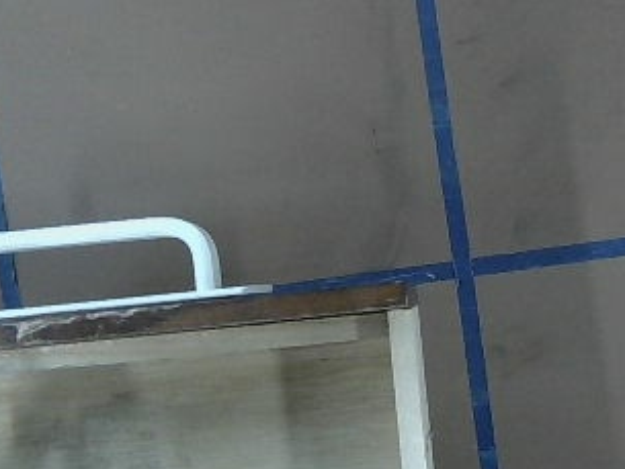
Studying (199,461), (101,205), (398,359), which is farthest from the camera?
(101,205)

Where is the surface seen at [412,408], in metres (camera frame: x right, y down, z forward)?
(0.038, 0.066, 0.356)

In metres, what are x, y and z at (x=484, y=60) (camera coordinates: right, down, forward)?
(0.091, -0.093, 0.499)

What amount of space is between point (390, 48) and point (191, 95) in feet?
0.359

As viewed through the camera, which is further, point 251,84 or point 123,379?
point 251,84

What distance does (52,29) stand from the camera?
1.748 feet

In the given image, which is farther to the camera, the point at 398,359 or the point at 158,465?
the point at 158,465

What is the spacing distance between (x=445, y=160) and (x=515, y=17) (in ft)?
0.277

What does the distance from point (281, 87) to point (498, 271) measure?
153mm

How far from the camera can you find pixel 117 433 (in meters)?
0.409

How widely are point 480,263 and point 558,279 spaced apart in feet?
0.142

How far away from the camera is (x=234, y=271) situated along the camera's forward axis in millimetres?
528

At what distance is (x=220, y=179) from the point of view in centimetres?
52.5

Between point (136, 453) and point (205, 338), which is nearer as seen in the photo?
point (205, 338)

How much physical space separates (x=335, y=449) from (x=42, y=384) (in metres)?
0.127

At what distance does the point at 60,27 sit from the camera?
0.532 m

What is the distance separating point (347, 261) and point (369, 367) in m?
0.136

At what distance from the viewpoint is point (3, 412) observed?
0.420 meters

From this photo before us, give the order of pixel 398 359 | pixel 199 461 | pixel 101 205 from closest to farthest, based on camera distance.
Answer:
pixel 398 359 < pixel 199 461 < pixel 101 205

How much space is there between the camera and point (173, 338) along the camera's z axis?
36.1 centimetres

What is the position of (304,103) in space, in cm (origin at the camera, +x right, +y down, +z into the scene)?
(-0.4, -7.0, 51.5)

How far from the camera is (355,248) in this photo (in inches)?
20.34

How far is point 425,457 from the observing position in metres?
0.355
